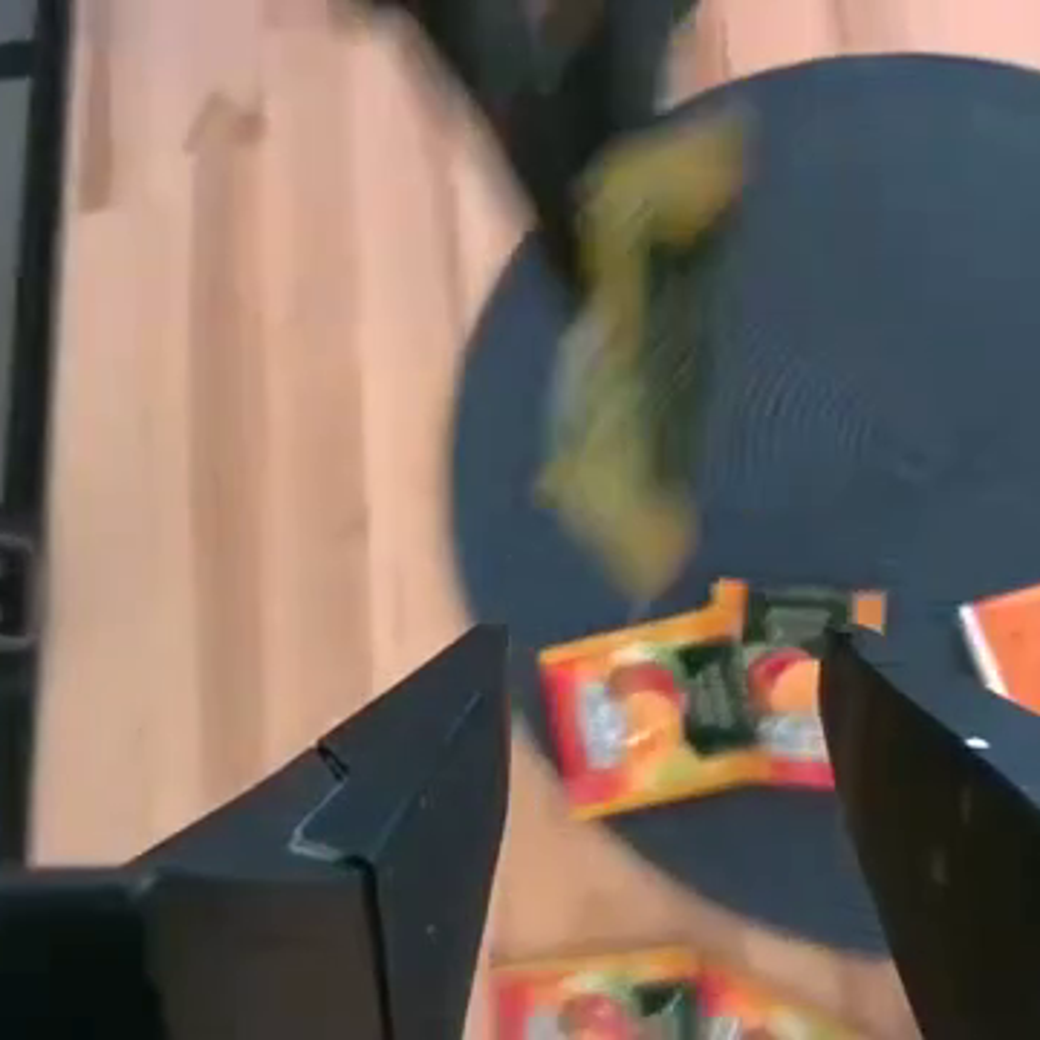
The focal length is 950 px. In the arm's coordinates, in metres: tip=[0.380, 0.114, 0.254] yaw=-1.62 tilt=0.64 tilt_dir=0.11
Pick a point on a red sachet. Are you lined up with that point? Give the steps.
Red sachet: pixel (686, 703)
Going straight down, the gripper lands at: (708, 748)
Gap right in the picture ≈ -0.008 m
Gap up in the picture ≈ 0.017 m
Picture right, in the arm's axes = (cos(yaw), sin(yaw)) = (cos(-1.62), sin(-1.62)) = (-0.049, -0.999)
Picture up, in the arm's axes = (-sin(yaw), cos(yaw)) = (0.999, -0.049)
Move = gap right × picture right + gap up × picture up = -0.008 × (-0.049, -0.999) + 0.017 × (0.999, -0.049) = (0.017, 0.007) m
Goal = tip + move = (0.380, 0.114) + (0.017, 0.007) = (0.397, 0.121) m
Distance to move = √(0.017² + 0.007²) = 0.018 m
Lined up (within 0.02 m)? 0.018 < 0.02, so yes
